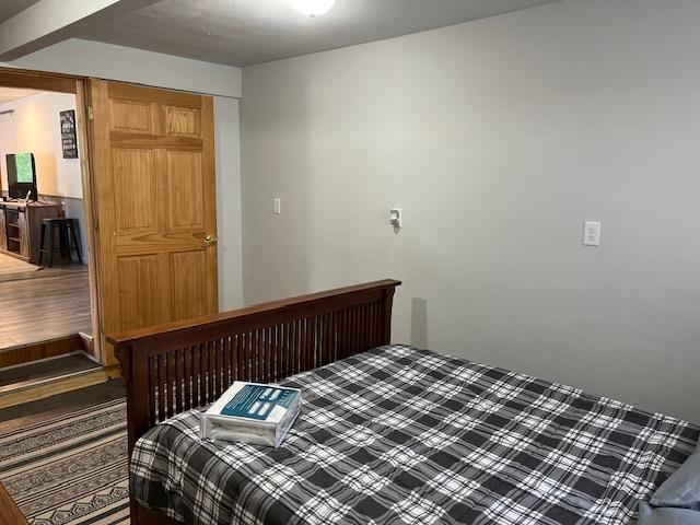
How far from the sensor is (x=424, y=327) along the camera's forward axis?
3299 mm

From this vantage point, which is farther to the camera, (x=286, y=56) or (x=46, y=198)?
(x=46, y=198)

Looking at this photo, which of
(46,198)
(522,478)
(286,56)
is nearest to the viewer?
(522,478)

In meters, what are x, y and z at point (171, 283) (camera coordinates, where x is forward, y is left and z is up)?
(4.07, 1.35, -0.16)

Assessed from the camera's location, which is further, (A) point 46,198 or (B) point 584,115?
(A) point 46,198

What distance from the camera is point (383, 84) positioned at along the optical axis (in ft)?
10.9

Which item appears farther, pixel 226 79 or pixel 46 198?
pixel 46 198

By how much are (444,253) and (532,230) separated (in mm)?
549

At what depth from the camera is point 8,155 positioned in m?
8.02

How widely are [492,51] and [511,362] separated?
1655 millimetres

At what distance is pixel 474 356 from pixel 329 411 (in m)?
1.41

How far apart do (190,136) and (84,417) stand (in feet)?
6.92

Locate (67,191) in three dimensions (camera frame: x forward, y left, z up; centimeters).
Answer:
(721, 379, 94)

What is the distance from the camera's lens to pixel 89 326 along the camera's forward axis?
448cm

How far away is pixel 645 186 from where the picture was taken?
240cm

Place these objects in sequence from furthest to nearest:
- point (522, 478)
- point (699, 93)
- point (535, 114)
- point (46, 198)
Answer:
point (46, 198) → point (535, 114) → point (699, 93) → point (522, 478)

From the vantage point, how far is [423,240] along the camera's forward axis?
3.24 metres

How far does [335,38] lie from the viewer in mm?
3283

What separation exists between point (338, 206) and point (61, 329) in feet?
8.39

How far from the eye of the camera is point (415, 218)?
3266 millimetres

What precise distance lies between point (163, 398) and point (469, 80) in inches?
87.0

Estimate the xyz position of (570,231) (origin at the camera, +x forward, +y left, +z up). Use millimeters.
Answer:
(2645, -1082, 153)

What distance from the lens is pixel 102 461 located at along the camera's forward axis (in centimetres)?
264
